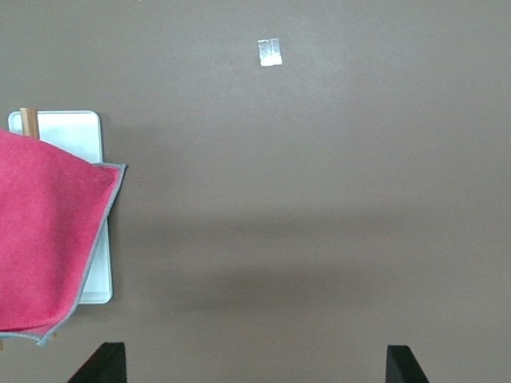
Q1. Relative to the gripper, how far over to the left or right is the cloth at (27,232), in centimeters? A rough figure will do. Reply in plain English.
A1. The left-right offset of the cloth at (27,232) with respect to the end effector is 25 cm to the left.

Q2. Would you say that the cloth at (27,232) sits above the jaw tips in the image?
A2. Yes.

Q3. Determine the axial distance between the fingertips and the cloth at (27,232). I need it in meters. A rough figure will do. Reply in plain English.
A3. For the fingertips to be even with the cloth at (27,232), the arm must advance 0.27 m.

